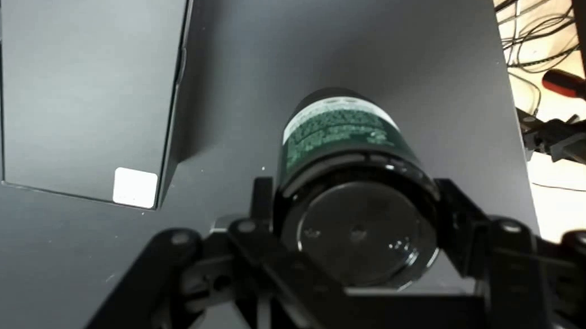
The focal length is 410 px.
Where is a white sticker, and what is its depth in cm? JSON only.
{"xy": [135, 188], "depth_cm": 27.2}
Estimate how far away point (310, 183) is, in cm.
14.6
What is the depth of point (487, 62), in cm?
32.4
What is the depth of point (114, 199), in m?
0.275
